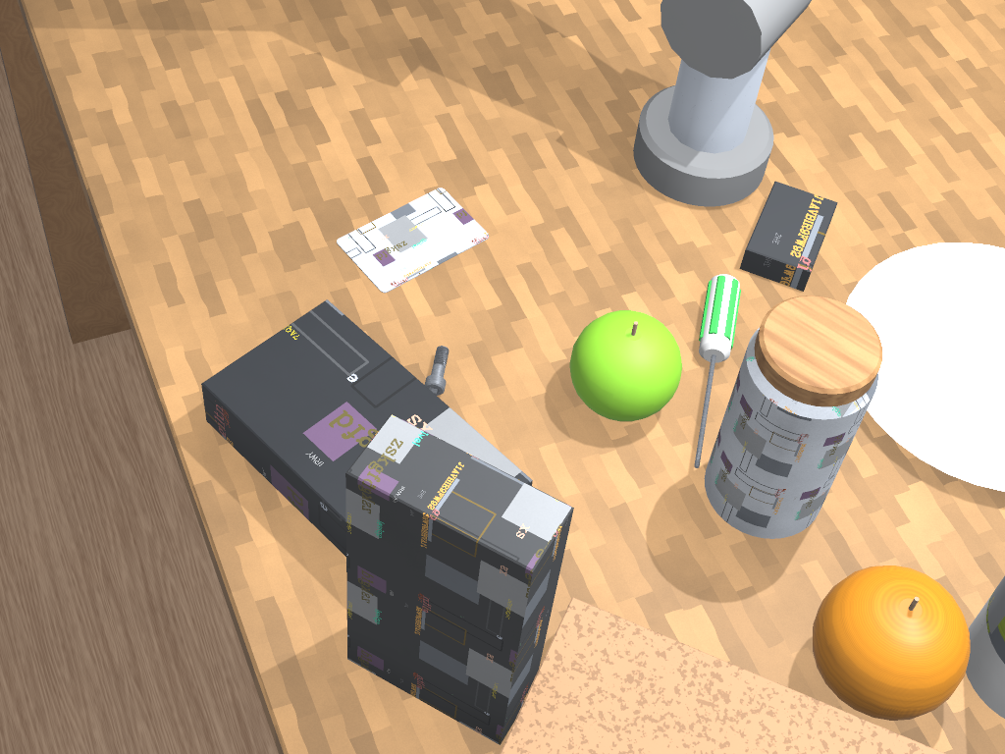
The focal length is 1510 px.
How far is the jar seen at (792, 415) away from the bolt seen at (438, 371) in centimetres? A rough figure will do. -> 23 cm
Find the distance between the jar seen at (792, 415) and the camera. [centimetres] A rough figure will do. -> 77 cm
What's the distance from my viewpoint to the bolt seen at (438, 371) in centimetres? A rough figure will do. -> 91 cm
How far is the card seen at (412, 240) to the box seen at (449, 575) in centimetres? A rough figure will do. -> 36 cm
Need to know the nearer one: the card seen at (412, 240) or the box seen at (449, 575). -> the box
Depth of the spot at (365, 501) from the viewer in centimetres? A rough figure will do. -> 66 cm
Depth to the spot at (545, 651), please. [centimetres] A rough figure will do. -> 81 cm
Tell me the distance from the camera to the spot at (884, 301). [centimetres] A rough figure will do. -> 97 cm
